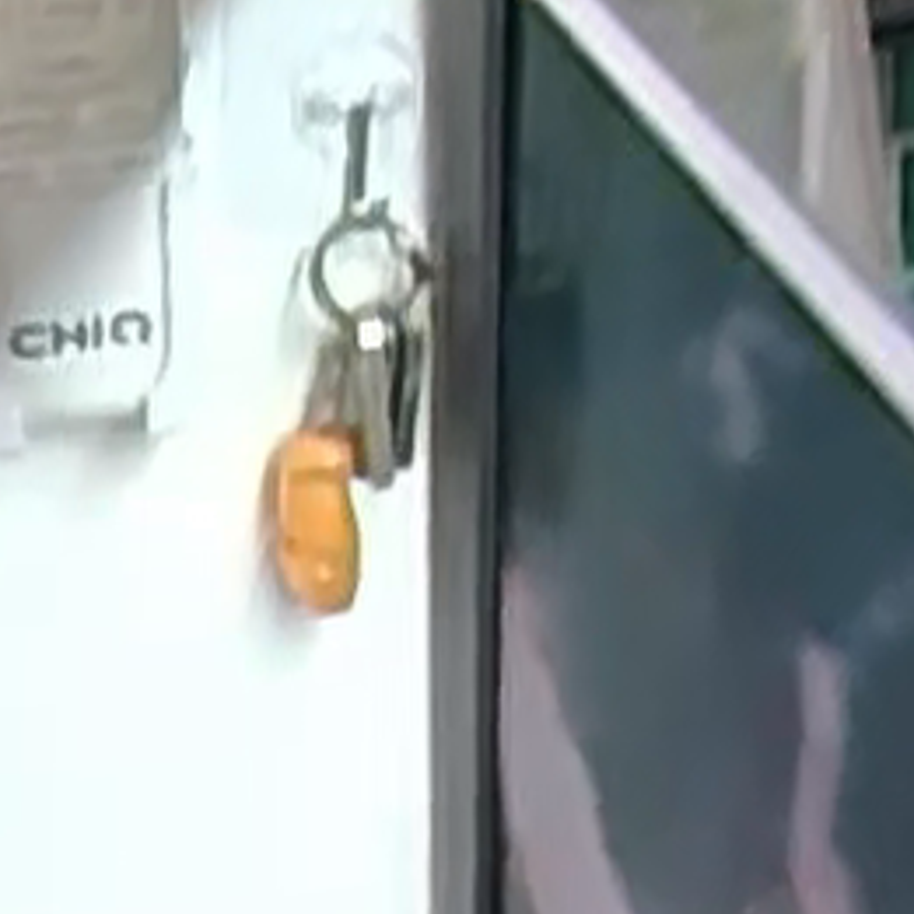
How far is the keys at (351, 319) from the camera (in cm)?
58.1
